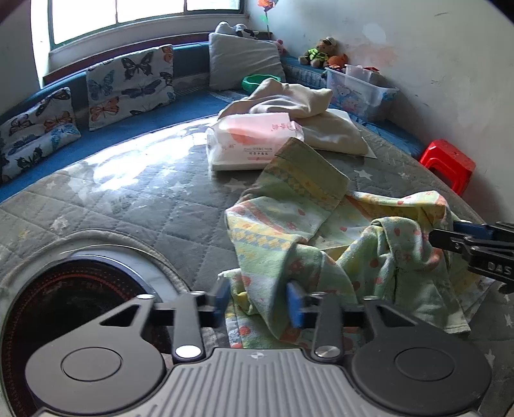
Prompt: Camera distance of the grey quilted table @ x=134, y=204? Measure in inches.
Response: 10.6 inches, roughly.

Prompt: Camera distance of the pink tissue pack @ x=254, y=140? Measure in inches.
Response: 11.8 inches, roughly.

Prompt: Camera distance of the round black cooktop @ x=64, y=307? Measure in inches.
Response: 6.8 inches, roughly.

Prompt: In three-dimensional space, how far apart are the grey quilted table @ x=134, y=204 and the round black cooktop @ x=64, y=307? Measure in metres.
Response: ~0.153 metres

